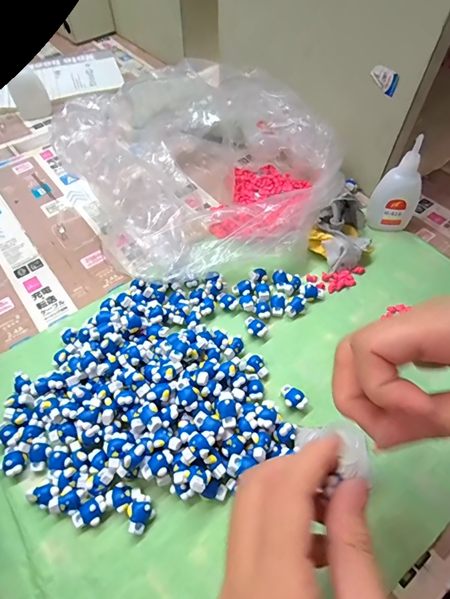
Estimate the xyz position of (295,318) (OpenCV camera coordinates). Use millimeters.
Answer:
(63, 17, 333)

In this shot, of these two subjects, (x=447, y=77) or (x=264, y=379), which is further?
(x=447, y=77)

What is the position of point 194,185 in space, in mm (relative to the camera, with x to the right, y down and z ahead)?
(-36, -137, 446)

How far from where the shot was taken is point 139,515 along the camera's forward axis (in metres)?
0.23

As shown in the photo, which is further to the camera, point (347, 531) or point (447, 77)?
point (447, 77)

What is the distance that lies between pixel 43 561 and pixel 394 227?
0.41m

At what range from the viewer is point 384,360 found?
15.9cm

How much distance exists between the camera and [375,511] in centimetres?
24.3

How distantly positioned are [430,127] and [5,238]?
55.5 centimetres

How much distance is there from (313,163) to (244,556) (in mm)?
377

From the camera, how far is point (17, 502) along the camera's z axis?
25.0cm

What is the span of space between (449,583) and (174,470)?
0.18 meters

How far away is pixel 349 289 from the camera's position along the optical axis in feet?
1.15

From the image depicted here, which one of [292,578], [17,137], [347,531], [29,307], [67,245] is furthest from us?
[17,137]

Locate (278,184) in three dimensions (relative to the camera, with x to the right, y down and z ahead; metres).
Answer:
(0.062, -0.135, 0.436)

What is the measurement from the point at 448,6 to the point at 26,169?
0.46m

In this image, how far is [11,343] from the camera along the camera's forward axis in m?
0.32

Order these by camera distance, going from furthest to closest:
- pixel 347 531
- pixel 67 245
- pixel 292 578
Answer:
1. pixel 67 245
2. pixel 347 531
3. pixel 292 578

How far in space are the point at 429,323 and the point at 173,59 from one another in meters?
0.70

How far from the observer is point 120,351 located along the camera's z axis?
0.971 ft

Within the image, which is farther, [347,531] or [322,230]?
[322,230]

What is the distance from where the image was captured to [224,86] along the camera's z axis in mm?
415

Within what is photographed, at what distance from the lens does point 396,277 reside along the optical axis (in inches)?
14.10
